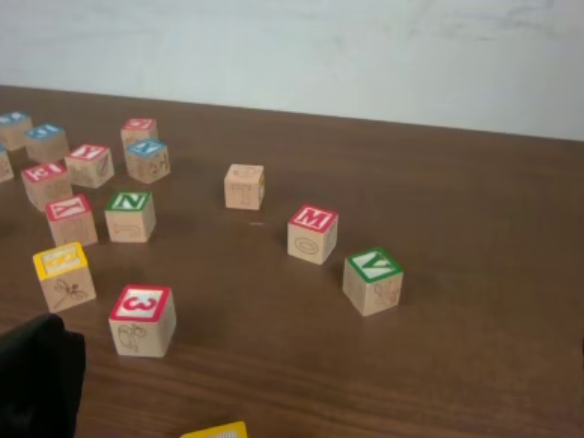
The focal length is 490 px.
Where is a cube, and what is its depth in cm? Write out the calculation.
Location: (371, 270)
Opposite edges: (363, 254), (383, 309)
Apparent span = √((383 - 363)² + (309 - 254)²) = 59 px
Physical span ≈ 3.9 cm
Depth = focal length · physical span / apparent span = 490 · 3.9 / 59 = 32.4 cm
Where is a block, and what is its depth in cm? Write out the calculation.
Location: (143, 310)
Opposite edges: (142, 286), (142, 355)
Apparent span = 355 - 286 = 69 px
Physical span ≈ 4.1 cm
Depth = focal length · physical span / apparent span = 490 · 4.1 / 69 = 29.1 cm
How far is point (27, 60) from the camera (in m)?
0.680
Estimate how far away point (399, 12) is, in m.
0.559
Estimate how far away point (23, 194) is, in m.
0.455
